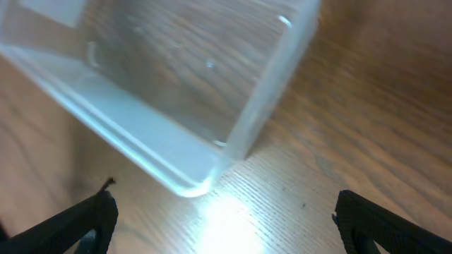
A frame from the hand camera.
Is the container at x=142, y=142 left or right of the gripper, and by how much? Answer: Left by 6.8 cm.
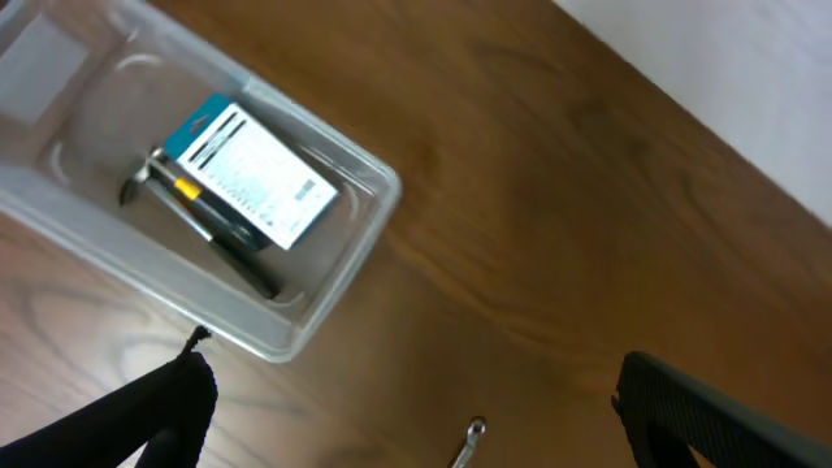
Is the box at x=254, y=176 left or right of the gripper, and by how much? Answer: Left by 15.3 cm.
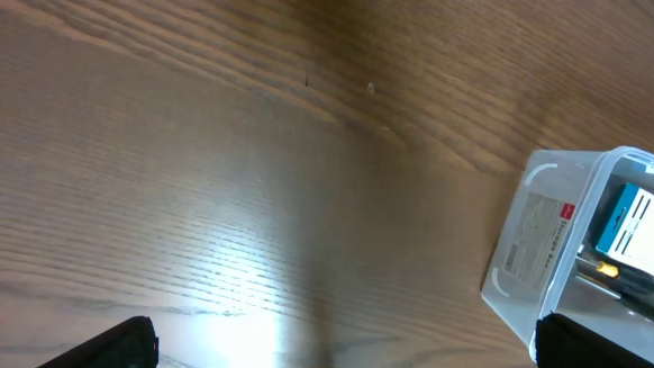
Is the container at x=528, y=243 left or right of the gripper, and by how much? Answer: Right by 14.9 cm.
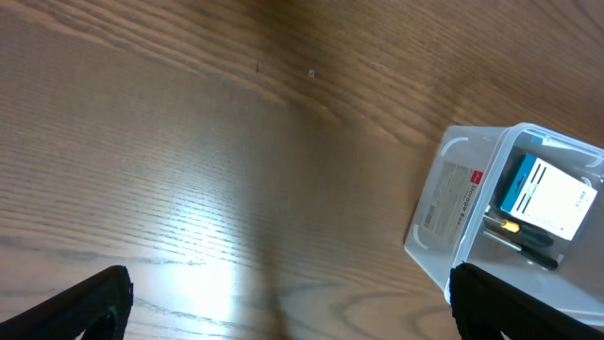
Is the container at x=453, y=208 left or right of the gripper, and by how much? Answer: Right by 15.1 cm.
